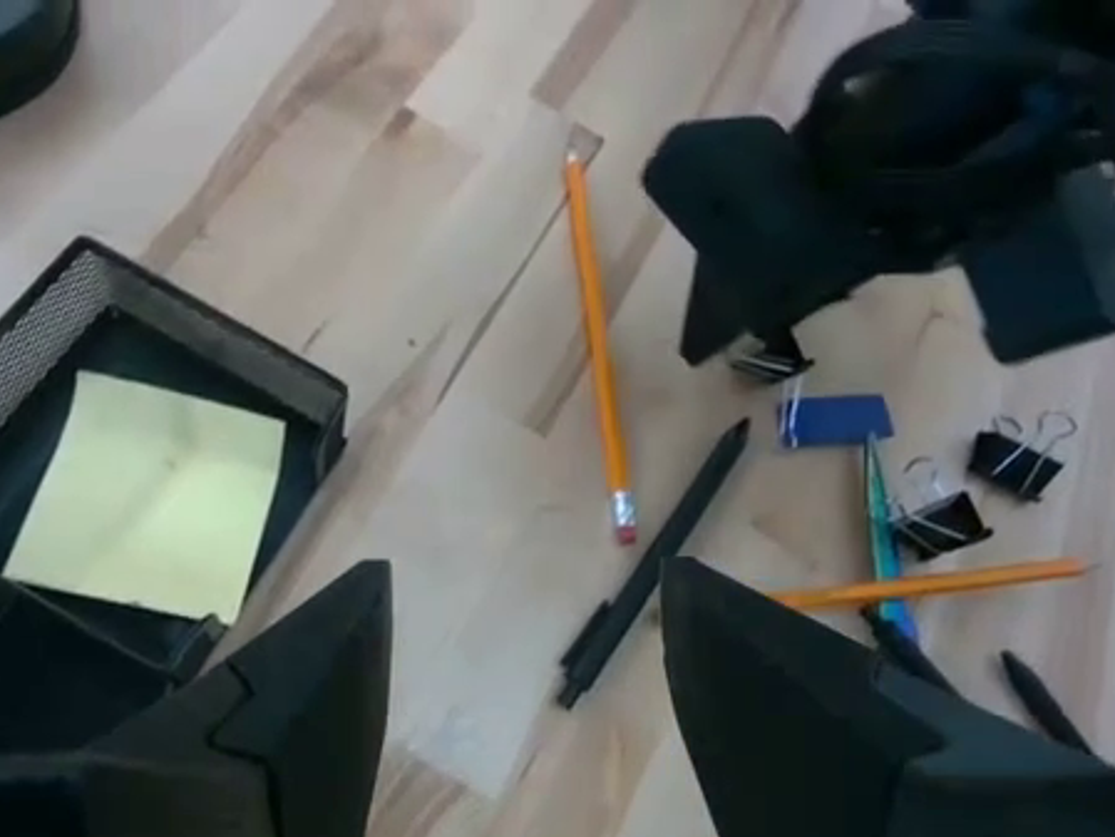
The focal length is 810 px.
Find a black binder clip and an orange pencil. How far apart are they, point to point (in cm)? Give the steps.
Black binder clip: pixel (1011, 463), depth ~ 34.5 cm
Orange pencil: pixel (622, 495), depth ~ 31.3 cm
Difference across the image ~ 17.7 cm
Depth difference = 34.5 - 31.3 = 3.2 cm
Distance = sqrt(difference across the image**2 + depth difference**2) = sqrt(17.7**2 + 3.2**2) = 18.0 cm
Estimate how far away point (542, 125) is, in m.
0.377
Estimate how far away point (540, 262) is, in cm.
35.0
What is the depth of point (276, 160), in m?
0.343
